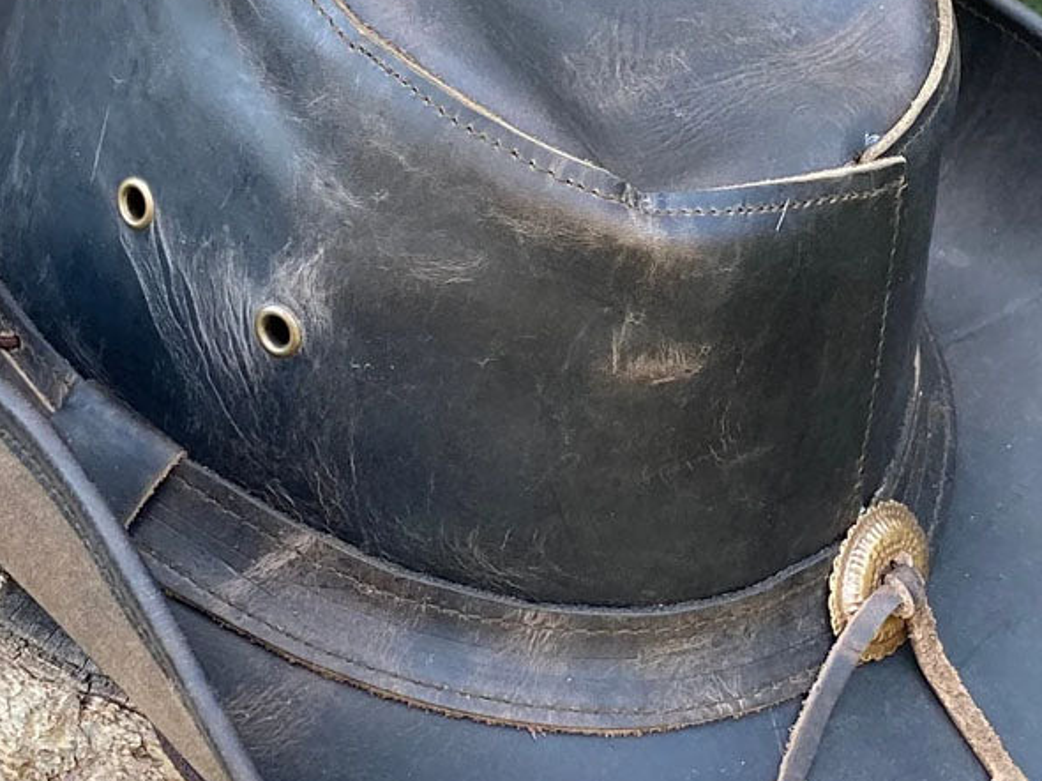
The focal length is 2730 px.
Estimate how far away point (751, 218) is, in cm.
46.2
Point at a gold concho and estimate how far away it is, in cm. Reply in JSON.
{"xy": [871, 564], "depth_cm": 51.6}
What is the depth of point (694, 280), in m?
0.462
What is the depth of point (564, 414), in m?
0.473
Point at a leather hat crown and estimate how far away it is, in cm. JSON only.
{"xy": [483, 129], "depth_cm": 44.9}
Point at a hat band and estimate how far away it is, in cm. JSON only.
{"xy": [377, 592], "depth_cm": 49.1}
